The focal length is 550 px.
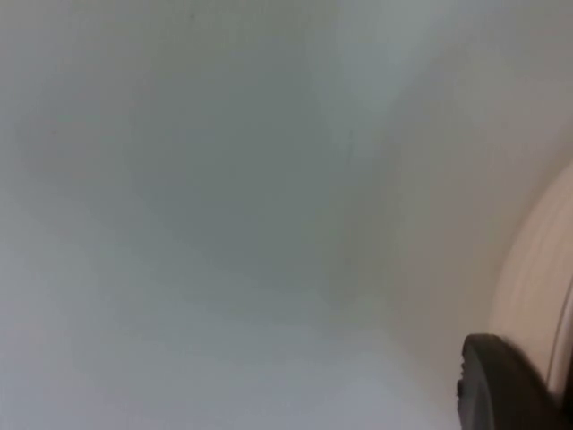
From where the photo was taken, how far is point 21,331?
0.527 feet

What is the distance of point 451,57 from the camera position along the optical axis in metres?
0.157

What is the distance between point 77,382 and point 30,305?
27 mm

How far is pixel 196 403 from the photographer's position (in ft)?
0.548

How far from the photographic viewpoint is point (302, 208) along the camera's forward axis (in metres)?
0.160

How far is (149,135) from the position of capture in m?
0.155

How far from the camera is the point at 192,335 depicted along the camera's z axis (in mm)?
164

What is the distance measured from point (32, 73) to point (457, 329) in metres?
0.142

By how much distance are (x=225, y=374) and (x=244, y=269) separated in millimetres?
33

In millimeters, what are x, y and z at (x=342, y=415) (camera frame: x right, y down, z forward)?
(16, 59, 170)

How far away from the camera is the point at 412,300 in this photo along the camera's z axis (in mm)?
166

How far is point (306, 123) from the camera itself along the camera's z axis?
0.157 m

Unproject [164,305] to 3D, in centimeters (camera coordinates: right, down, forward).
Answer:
(-3.7, 2.4, 16.2)

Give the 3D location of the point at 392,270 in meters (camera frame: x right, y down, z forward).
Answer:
(0.031, 0.014, 0.164)

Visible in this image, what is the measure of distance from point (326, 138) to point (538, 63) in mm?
64

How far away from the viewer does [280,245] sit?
161 millimetres

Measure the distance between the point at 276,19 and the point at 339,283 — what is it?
0.254 ft
